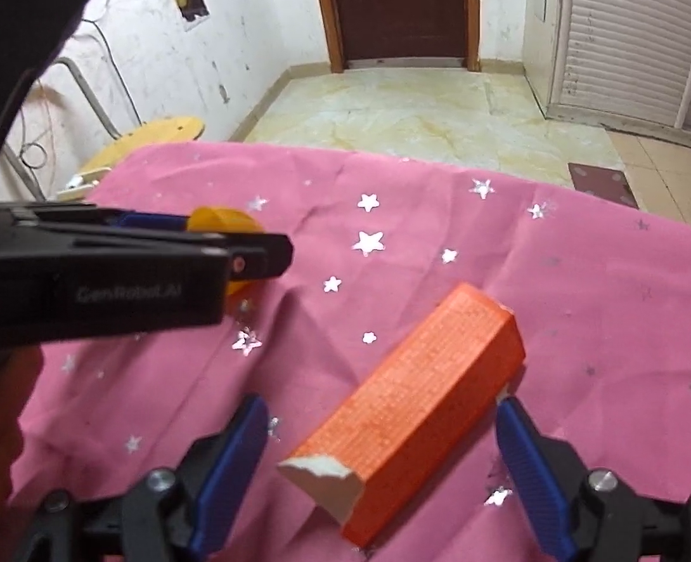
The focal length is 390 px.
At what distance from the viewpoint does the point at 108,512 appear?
6.3cm

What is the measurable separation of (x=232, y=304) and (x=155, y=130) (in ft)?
2.886

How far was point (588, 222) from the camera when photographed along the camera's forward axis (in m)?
0.170

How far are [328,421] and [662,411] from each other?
12.7 cm

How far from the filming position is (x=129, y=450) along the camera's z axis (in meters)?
0.137

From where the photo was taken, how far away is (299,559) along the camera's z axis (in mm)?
104

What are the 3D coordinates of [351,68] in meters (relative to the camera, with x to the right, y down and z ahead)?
(0.012, -1.348, 2.213)

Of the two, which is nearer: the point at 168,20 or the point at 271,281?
the point at 271,281

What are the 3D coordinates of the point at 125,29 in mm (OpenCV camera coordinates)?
(-746, -840, 942)

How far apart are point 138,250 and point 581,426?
0.148 metres

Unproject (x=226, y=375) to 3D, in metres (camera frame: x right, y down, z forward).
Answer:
(-0.049, 0.038, 0.152)

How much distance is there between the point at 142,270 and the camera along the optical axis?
82mm

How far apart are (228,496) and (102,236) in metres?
0.068

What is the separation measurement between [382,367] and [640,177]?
172.4cm

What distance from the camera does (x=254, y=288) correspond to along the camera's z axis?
179mm

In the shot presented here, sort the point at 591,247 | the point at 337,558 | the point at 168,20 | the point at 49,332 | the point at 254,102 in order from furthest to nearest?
the point at 254,102
the point at 168,20
the point at 591,247
the point at 337,558
the point at 49,332

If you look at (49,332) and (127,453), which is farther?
(127,453)

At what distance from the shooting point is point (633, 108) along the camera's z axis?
1372 millimetres

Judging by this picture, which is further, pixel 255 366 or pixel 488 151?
pixel 488 151

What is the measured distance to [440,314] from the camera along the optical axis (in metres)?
0.126

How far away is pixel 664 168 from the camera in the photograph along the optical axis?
1.275 meters

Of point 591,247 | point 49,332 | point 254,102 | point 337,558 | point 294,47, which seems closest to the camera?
point 49,332

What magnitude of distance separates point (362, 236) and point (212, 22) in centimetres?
178.4
